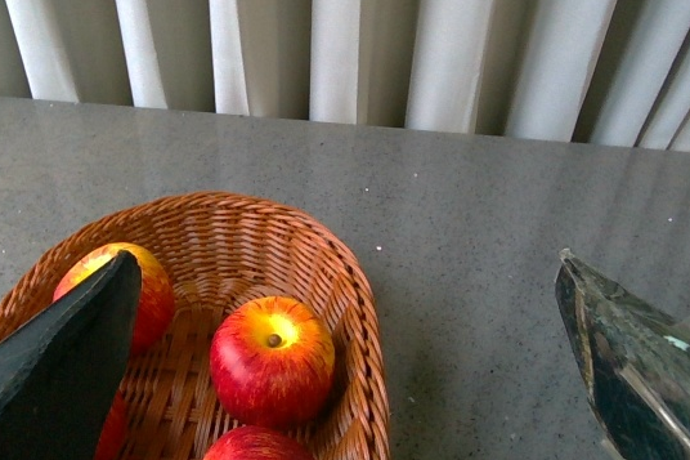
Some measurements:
The lateral move that lines the hand up with the wicker basket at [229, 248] is 6.3 centimeters to the left.
Counting only the direction the gripper points, the wicker basket is ahead of the jaw tips by 25.0 centimeters.
